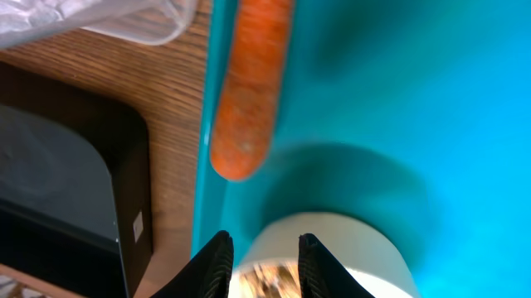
Operator: Left/right offset of the orange carrot @ (249, 91) with respect to the end effector?
Robot: 0.6 centimetres left
Operator: How far does the hand have to reach forward to get level with the orange carrot @ (249, 91)?
Robot: 3.9 centimetres
